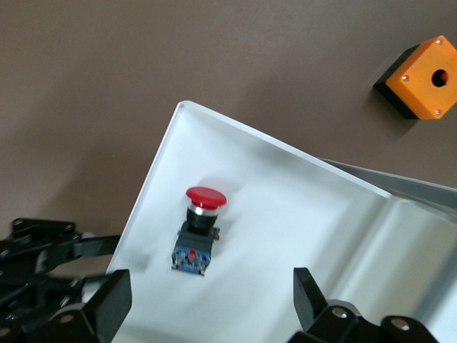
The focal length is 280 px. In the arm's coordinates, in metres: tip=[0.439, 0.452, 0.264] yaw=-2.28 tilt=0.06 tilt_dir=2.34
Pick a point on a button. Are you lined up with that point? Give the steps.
Button: pixel (198, 230)
Spot straight below the gripper: (218, 218)
Gap right in the picture ≈ -0.018 m
Gap up in the picture ≈ -0.009 m
Picture right, in the arm's axes = (cos(yaw), sin(yaw)) = (cos(-2.28), sin(-2.28)) = (-0.651, -0.759)
Picture up, in the arm's axes = (-sin(yaw), cos(yaw)) = (0.759, -0.651)
Move = gap right · picture right + gap up · picture up = -0.018 · (-0.651, -0.759) + (-0.009) · (0.759, -0.651) = (0.005, 0.020) m
Goal = tip + move = (0.439, 0.452) + (0.005, 0.020) = (0.444, 0.472) m
Distance to move = √(0.005² + 0.020²) = 0.021 m
Lined up (within 0.02 m)? 0.021 ≥ 0.02, so no
